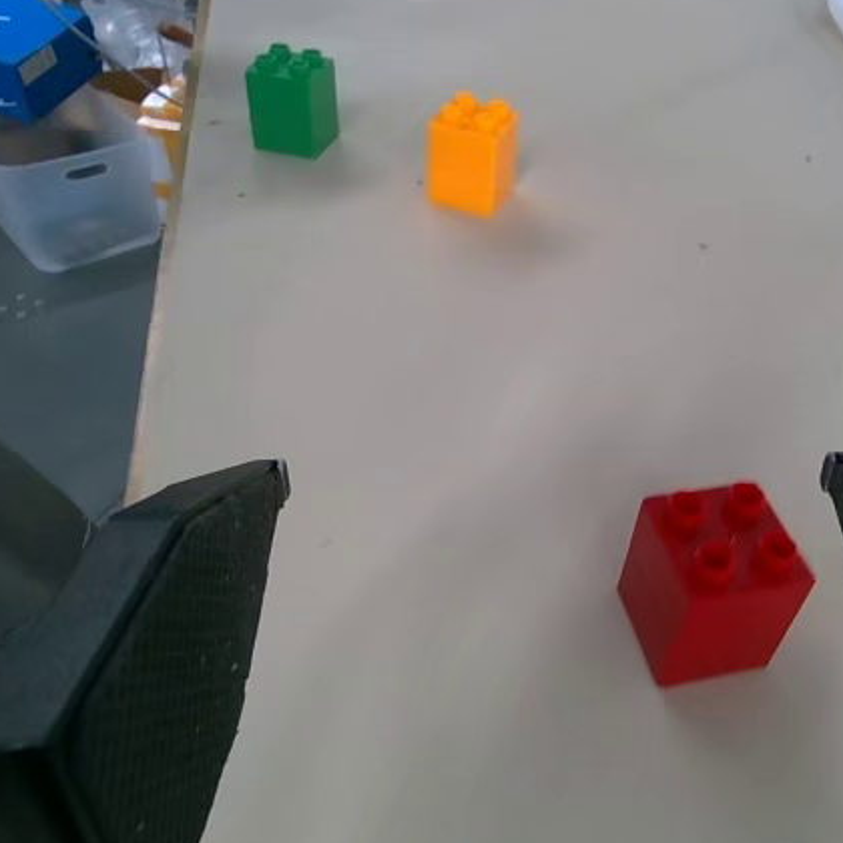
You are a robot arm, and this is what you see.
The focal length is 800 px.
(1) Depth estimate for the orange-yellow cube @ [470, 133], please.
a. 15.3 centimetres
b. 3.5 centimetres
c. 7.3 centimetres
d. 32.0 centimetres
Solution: d
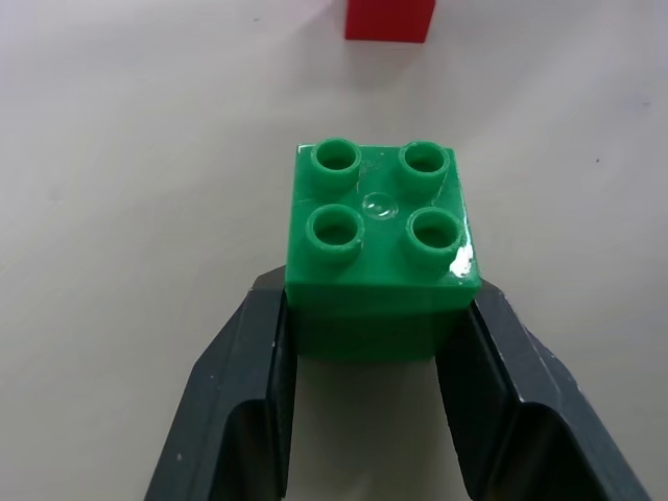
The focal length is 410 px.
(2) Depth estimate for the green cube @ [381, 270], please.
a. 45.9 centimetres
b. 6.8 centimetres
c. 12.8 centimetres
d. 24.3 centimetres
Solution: b
